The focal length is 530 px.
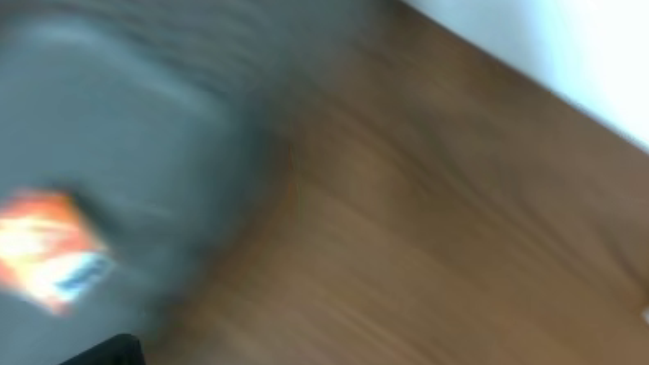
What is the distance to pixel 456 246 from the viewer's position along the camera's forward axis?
0.458m

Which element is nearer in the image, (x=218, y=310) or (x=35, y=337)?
(x=35, y=337)

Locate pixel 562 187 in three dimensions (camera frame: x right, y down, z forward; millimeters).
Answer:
(227, 5, 481)

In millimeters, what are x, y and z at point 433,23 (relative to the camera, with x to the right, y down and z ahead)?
(111, -161, 526)

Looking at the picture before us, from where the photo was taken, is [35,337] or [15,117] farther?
[15,117]

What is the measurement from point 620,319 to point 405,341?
0.198 meters

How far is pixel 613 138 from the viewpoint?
49.8cm

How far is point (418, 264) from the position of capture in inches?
17.80

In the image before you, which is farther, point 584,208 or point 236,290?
point 584,208

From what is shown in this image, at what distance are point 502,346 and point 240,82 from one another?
314mm

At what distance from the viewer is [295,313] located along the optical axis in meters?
0.435

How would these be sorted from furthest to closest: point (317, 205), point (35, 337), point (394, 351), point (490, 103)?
point (490, 103) > point (317, 205) > point (394, 351) > point (35, 337)

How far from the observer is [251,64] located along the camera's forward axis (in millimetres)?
473

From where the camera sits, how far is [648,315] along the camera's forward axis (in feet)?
1.470

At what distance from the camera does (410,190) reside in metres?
0.472

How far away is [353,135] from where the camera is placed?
1.591 ft

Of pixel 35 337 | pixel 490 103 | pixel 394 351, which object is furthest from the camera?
pixel 490 103

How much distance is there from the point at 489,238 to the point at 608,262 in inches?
4.62

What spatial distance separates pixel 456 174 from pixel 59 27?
1.134 ft

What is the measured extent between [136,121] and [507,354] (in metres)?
0.355

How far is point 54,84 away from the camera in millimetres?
441

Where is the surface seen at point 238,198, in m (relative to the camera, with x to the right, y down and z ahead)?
(-0.066, 0.013, 0.432)

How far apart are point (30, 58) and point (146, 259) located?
18.2 centimetres
